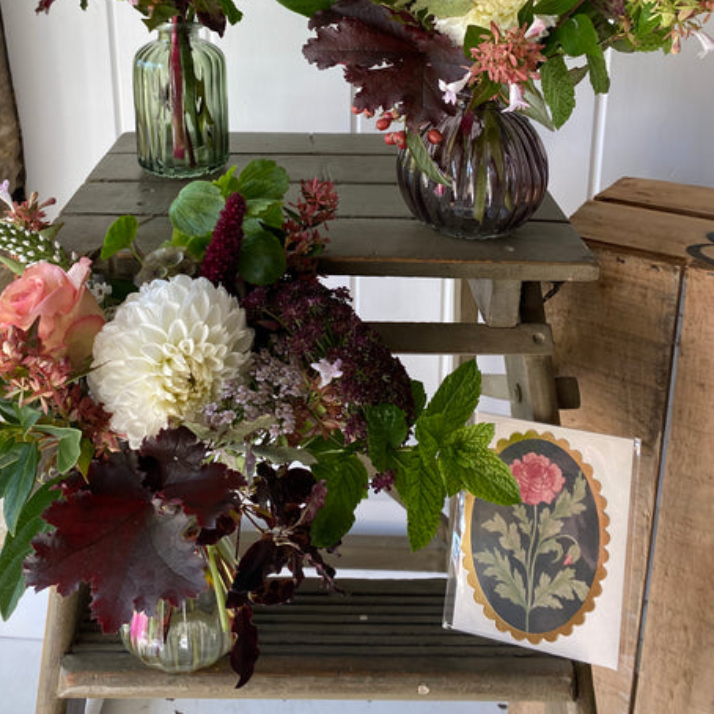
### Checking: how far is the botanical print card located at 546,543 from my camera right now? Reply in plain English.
In camera coordinates, the botanical print card located at 546,543 has a depth of 102 centimetres.

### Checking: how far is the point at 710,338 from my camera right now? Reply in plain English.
In camera coordinates, the point at 710,338 has a depth of 107 centimetres.

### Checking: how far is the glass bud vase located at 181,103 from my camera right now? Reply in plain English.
In camera coordinates, the glass bud vase located at 181,103 has a depth of 107 centimetres.

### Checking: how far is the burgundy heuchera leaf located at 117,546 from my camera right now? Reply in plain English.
In camera coordinates, the burgundy heuchera leaf located at 117,546 has a depth of 84 centimetres.

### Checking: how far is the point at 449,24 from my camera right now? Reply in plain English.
In camera coordinates, the point at 449,24 has a depth of 87 centimetres.

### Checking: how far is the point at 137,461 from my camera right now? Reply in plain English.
In camera coordinates, the point at 137,461 has a depth of 85 centimetres.

